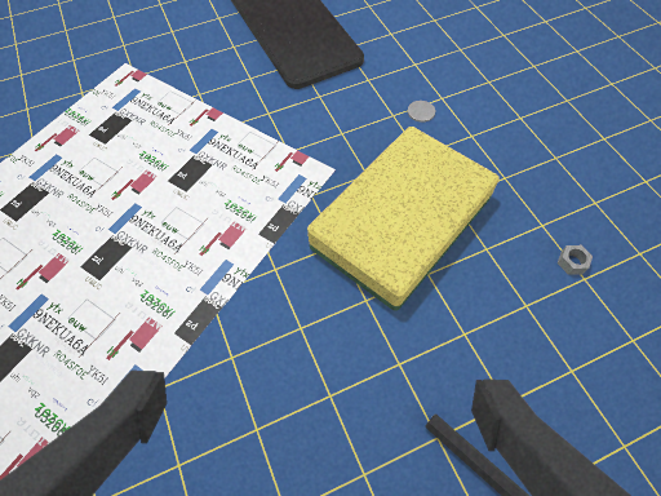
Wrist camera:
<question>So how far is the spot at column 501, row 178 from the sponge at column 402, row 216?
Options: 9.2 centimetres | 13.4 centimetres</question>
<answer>9.2 centimetres</answer>
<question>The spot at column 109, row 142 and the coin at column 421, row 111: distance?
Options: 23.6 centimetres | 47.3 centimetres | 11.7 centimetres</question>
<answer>23.6 centimetres</answer>
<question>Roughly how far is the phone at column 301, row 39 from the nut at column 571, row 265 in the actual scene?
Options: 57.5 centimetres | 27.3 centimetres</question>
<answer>27.3 centimetres</answer>
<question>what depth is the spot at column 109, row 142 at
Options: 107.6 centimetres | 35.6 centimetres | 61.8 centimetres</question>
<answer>35.6 centimetres</answer>
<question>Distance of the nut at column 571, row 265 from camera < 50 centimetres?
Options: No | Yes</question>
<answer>Yes</answer>
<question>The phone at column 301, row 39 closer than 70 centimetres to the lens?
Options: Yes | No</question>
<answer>Yes</answer>
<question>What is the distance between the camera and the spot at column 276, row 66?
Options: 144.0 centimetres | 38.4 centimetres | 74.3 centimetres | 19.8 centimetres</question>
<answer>38.4 centimetres</answer>
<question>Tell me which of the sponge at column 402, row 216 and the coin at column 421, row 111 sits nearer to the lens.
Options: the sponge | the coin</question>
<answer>the sponge</answer>
